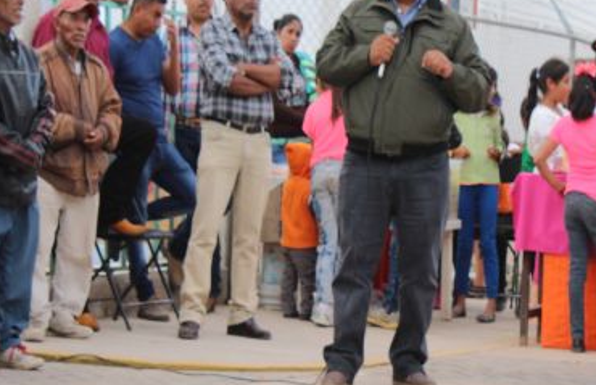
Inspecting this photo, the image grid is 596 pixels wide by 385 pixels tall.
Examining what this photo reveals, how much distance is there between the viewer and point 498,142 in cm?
1503

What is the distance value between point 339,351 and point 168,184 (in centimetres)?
347

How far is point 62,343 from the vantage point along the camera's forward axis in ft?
37.0

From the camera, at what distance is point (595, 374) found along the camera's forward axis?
11.6 metres

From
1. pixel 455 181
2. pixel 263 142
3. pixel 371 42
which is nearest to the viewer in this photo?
pixel 371 42

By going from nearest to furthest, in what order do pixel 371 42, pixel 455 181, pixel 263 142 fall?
pixel 371 42
pixel 263 142
pixel 455 181

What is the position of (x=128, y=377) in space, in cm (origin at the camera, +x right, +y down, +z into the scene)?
(-89, 97, 1007)

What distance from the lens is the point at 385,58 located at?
9.51 metres

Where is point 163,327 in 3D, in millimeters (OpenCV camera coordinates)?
(-889, 894, 12678)

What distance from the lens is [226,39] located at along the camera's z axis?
12.0 meters

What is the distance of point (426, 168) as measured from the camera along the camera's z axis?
385 inches

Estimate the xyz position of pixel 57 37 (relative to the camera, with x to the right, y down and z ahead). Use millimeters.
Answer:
(-1426, -916, 11327)

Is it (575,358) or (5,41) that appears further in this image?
(575,358)

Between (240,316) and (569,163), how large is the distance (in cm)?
260

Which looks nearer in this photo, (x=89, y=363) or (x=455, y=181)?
(x=89, y=363)

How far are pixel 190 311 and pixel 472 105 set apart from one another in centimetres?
310

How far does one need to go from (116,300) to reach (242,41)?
192 centimetres

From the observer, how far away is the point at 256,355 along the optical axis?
36.8ft

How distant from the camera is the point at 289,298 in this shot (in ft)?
46.1

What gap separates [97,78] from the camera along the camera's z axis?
11413 millimetres

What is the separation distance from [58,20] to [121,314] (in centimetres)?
250

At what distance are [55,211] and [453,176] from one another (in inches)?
174
